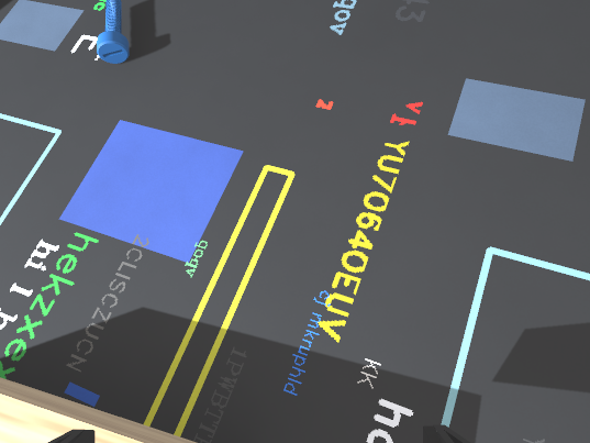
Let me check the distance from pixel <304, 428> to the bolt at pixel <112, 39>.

20.2 cm

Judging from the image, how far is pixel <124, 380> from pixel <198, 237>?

6.1 cm

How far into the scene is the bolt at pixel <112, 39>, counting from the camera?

24.6 cm

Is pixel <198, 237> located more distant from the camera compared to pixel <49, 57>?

no

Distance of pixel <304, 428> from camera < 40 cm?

yes

